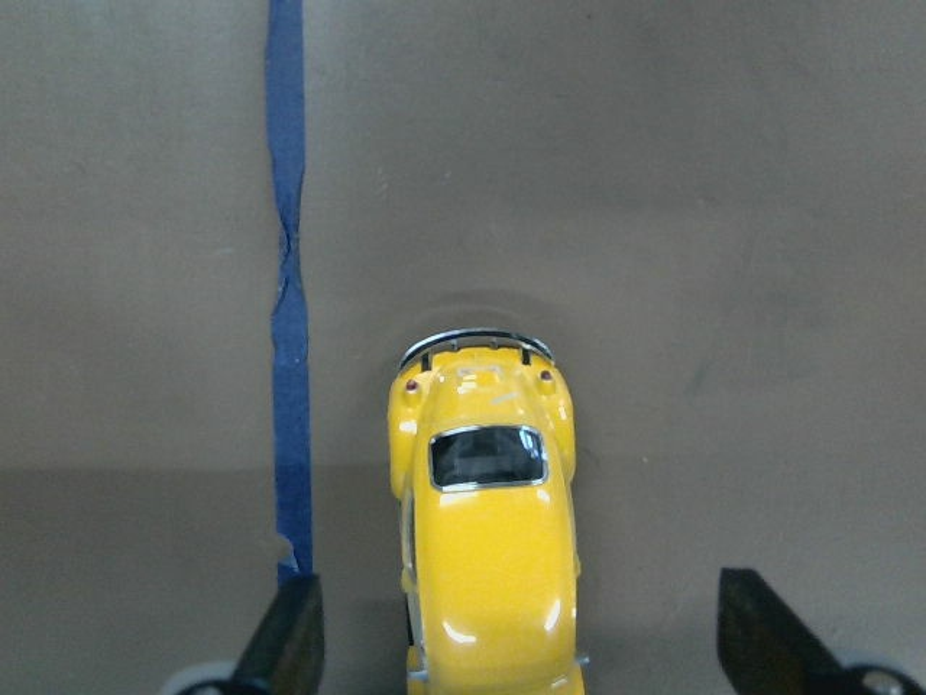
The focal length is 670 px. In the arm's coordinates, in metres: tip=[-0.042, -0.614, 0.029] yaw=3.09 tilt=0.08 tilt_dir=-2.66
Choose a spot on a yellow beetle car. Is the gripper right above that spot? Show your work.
Yellow beetle car: pixel (489, 550)
Where the gripper would land: (515, 590)
Error right in the image ≈ -0.007 m
Error up in the image ≈ 0.014 m
Image right, in the arm's axes = (cos(yaw), sin(yaw)) = (cos(3.09), sin(3.09)) = (-0.999, 0.052)
Image up, in the arm's axes = (-sin(yaw), cos(yaw)) = (-0.052, -0.999)
Move = error right × image right + error up × image up = -0.007 × (-0.999, 0.052) + 0.014 × (-0.052, -0.999) = (0.006, -0.014) m
Target = tip + move = (-0.042, -0.614) + (0.006, -0.014) = (-0.036, -0.628) m
Length of the move = √(0.006² + (-0.014)²) = 0.015 m
Lined up (within 0.02 m)? 0.015 < 0.02, so yes
